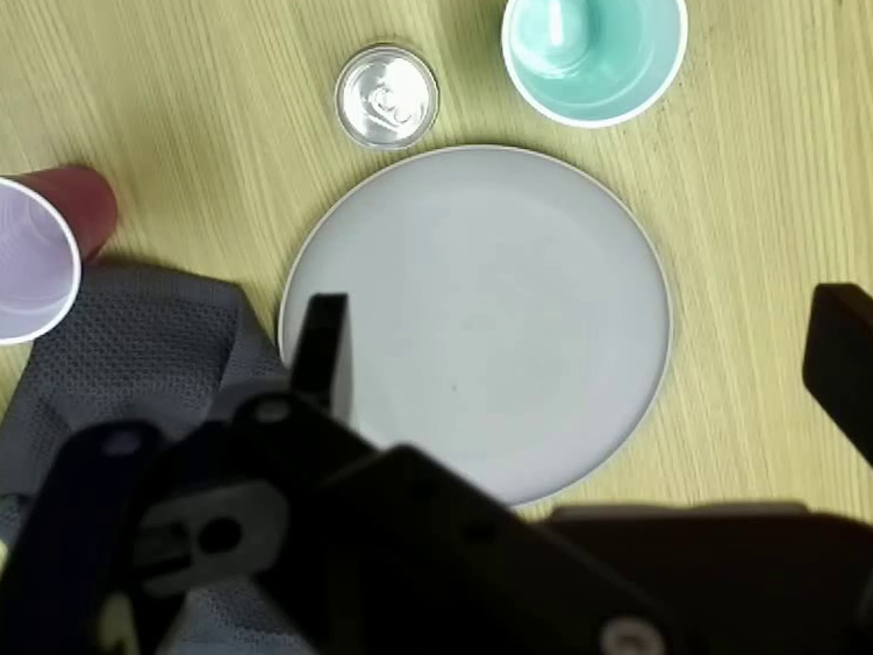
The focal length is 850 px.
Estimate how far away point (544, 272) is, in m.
0.578
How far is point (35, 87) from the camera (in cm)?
54.3
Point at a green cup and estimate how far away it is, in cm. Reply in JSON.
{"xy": [595, 7], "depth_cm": 53.3}
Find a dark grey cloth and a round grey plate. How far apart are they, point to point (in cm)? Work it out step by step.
Dark grey cloth: at (157, 354), depth ≈ 55.3 cm
Round grey plate: at (487, 255), depth ≈ 57.3 cm
Gap across the image ≈ 22.5 cm
Depth gap = 57.3 - 55.3 = 2.0 cm
Straight-line distance = sqrt(gap across the image^2 + depth gap^2) = sqrt(22.5^2 + 2.0^2) = 22.6 cm
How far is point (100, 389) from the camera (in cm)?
54.5
